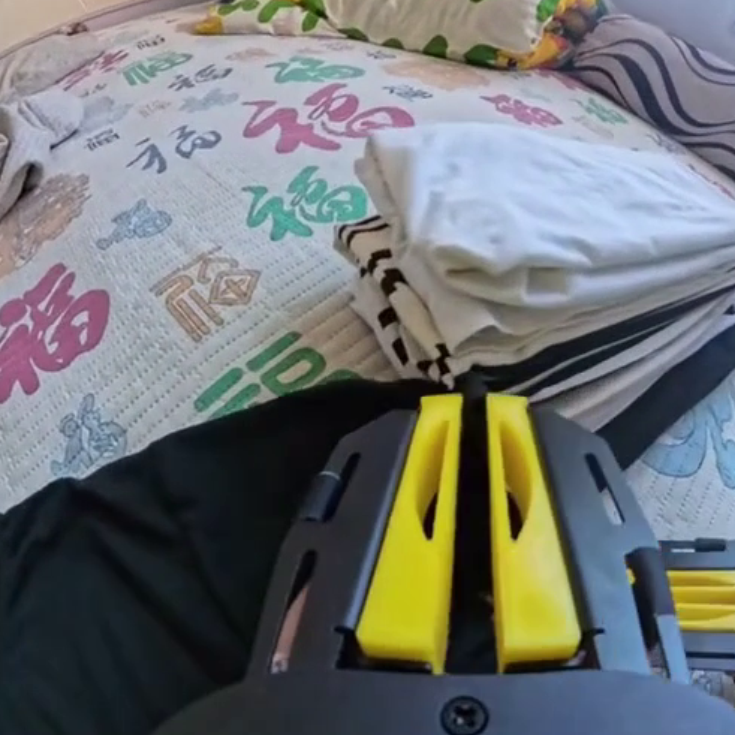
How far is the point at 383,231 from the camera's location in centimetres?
24.8

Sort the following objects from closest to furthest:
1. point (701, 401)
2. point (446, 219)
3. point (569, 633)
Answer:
point (569, 633) → point (446, 219) → point (701, 401)

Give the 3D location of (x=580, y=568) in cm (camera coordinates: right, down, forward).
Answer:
(3.6, 3.6, 6.2)

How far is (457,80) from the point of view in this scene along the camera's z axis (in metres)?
0.64

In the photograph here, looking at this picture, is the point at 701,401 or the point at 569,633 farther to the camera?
the point at 701,401

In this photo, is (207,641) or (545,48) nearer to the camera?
(207,641)

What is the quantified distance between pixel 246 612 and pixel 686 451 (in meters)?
0.31

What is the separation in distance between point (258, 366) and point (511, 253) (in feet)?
0.58

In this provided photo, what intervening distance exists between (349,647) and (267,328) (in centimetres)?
25.2

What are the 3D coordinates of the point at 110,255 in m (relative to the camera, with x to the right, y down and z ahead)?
(-0.238, -0.100, 0.347)

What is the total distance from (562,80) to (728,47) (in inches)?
20.03

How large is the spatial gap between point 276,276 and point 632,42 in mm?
959

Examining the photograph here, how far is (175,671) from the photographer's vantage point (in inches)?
6.79

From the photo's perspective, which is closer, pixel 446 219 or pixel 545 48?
pixel 446 219

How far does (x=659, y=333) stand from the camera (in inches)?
8.27

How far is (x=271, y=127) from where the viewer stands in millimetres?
477

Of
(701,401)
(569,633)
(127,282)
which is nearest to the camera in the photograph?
(569,633)

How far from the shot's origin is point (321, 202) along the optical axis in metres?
0.38

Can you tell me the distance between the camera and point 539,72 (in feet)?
2.49

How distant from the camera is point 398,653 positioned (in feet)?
0.19

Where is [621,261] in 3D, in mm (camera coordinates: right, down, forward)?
(125, -56, 181)

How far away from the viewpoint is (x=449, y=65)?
2.319ft

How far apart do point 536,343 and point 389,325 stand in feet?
0.26
